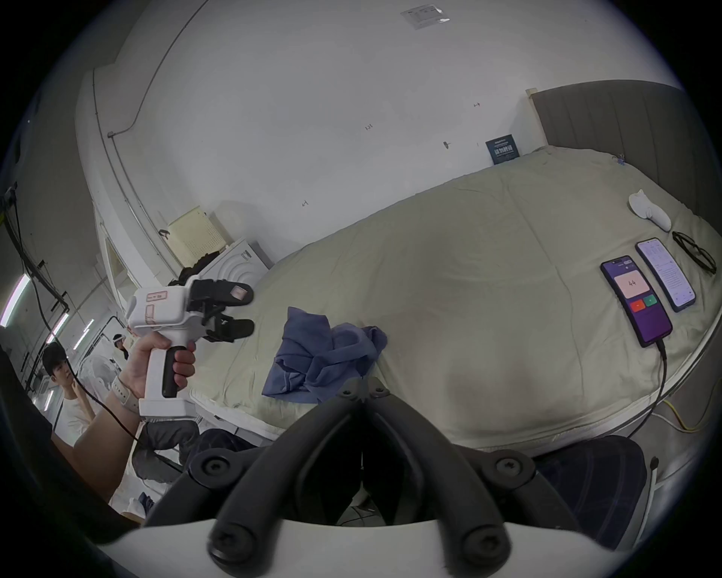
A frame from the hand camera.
<question>Give the depth of the spot at pixel <505, 343> relative to the camera. Answer in m. Roughly is fine.</question>
<answer>Roughly 0.24 metres</answer>
<question>is the spot at pixel <259, 149> nearer to camera compared to the spot at pixel <407, 216></question>
<answer>Nope</answer>
<question>Could you estimate how far the spot at pixel <250, 231> is from the camera (m)? Roughly is fine.</question>
<answer>Roughly 1.66 metres</answer>
<question>At what distance from the camera does the spot at pixel <206, 244> appear (m)? Roughly is fine.</question>
<answer>Roughly 1.46 metres</answer>
